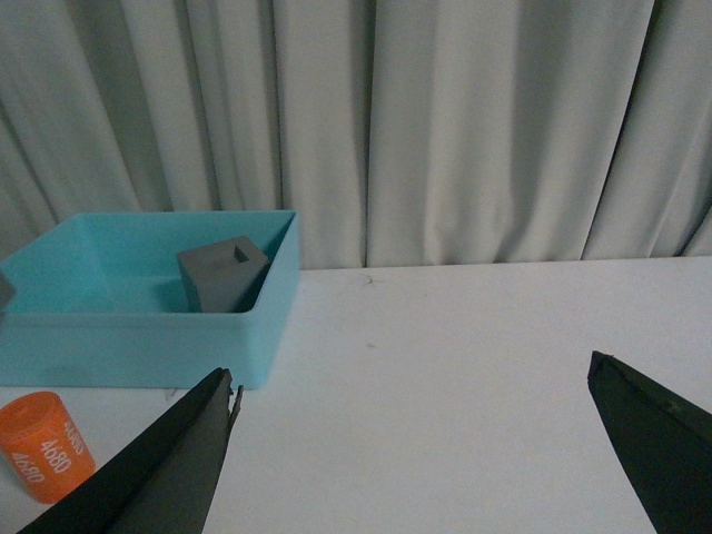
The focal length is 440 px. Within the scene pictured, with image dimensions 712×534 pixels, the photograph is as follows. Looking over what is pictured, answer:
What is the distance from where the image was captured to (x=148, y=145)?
570 mm

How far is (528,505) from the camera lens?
347 millimetres

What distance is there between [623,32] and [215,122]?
0.472 meters

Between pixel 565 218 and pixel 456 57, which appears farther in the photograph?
pixel 565 218

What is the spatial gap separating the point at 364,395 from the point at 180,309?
0.283 metres

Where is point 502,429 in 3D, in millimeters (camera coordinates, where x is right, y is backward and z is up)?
(135, -410, -147)

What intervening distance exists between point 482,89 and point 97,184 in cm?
50.7

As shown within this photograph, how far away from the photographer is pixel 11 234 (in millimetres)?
628

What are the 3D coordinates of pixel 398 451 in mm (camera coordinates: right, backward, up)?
(37, -393, -159)

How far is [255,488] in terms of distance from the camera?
14.39 inches

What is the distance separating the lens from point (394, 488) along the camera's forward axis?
362 mm

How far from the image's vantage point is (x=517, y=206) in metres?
0.620

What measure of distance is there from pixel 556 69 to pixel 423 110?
0.160 metres

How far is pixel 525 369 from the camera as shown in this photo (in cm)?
47.6

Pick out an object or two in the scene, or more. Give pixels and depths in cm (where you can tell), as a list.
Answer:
- cylinder (43, 446): 32.8 cm
- box (135, 323)

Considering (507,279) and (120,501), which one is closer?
(120,501)

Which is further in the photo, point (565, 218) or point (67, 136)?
point (565, 218)

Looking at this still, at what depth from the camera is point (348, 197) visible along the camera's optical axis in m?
0.605
